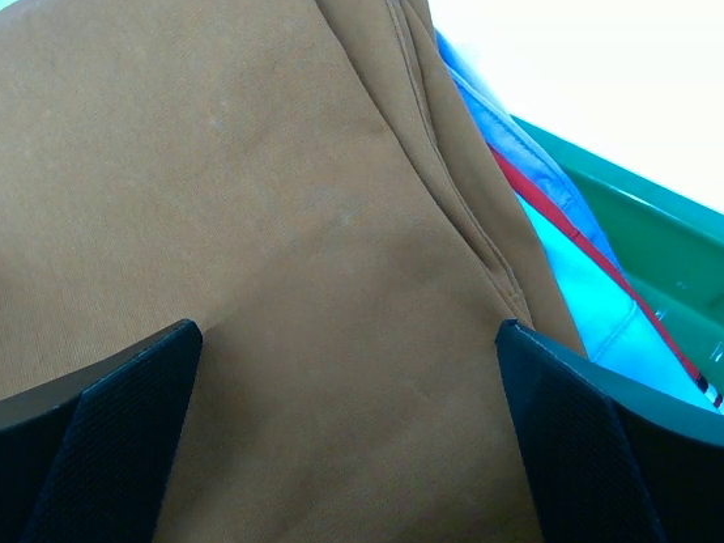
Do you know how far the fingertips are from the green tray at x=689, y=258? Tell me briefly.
14.3cm, roughly.
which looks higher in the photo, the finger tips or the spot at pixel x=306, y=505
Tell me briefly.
The finger tips are higher in the photo.
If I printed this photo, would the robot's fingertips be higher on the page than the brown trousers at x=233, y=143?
No.
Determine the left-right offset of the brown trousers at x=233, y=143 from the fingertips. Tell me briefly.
That's 3.9cm to the left.
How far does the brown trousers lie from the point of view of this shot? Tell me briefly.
The camera is 17.3cm from the brown trousers.
